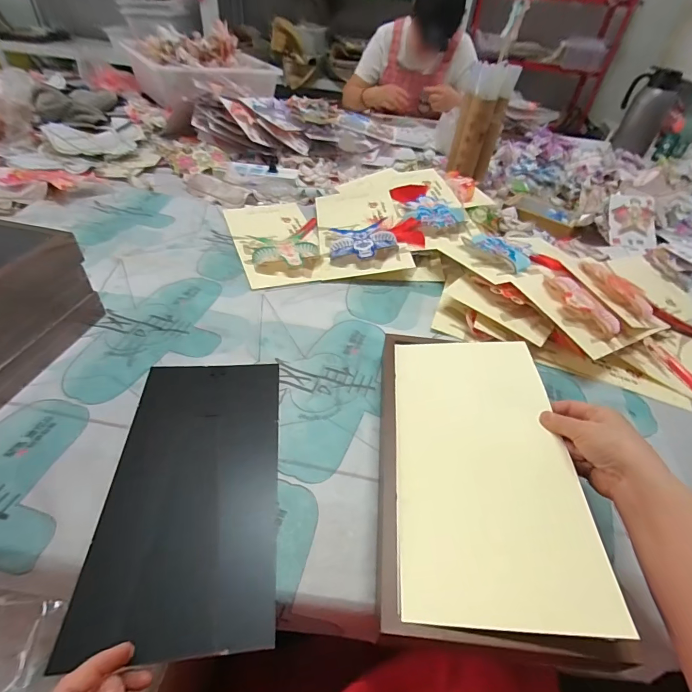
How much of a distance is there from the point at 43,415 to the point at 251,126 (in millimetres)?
909

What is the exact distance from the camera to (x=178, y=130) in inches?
49.37

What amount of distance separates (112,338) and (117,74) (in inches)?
57.11

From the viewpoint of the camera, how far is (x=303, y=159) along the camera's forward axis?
1.101 metres

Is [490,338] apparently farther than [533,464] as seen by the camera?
Yes

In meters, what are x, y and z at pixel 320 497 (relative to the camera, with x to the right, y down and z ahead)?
(-0.027, 0.163, 0.417)

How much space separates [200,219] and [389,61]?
1.349 m

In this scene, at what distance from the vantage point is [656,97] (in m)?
1.465

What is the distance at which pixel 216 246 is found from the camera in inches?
30.69

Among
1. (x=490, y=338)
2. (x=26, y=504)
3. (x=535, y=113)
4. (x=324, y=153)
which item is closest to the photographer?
(x=26, y=504)

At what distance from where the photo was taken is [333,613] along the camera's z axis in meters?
0.345

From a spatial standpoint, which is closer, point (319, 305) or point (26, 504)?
point (26, 504)

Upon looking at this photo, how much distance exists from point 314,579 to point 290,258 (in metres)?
0.527

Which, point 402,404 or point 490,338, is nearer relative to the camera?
point 402,404

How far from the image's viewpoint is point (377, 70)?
66.77 inches

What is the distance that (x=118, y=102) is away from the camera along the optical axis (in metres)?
1.292

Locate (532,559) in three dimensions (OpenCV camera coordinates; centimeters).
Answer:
(16.3, 18.6, 33.7)

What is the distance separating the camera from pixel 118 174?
3.250ft

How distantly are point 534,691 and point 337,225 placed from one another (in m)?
0.793

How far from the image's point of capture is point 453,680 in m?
0.373

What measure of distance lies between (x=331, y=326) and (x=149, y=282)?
33.8 cm

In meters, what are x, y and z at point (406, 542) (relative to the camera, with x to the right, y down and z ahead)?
(0.055, 0.177, 0.349)

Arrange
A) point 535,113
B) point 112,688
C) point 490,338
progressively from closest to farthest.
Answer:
point 112,688
point 490,338
point 535,113
